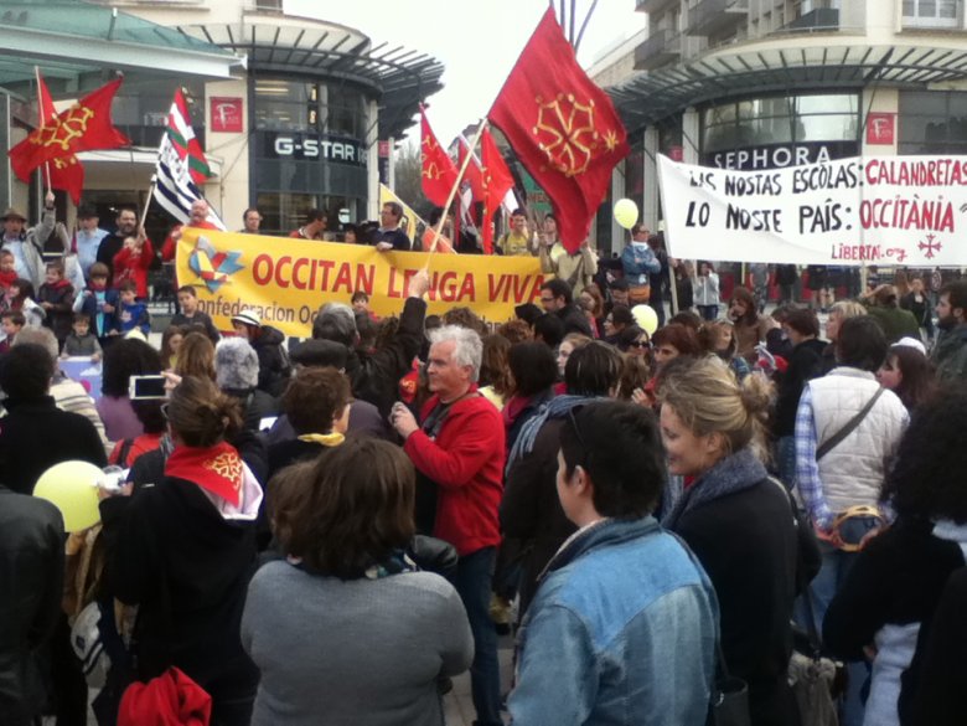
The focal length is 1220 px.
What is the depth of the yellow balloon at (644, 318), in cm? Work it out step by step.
Edges: (633, 306), (657, 328)
Real span: about 30.9 cm
Apparent span = sqrt((657 - 633)^2 + (328 - 306)^2) = 33 px
Depth = focal length * real span / apparent span = 1220 * 30.9 / 33 = 1142.4 cm
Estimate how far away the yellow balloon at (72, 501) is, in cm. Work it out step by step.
Edges: (69, 460), (69, 533)
Real span: about 24.5 cm
Apparent span = 533 - 460 = 73 px
Depth = focal length * real span / apparent span = 1220 * 24.5 / 73 = 409.5 cm
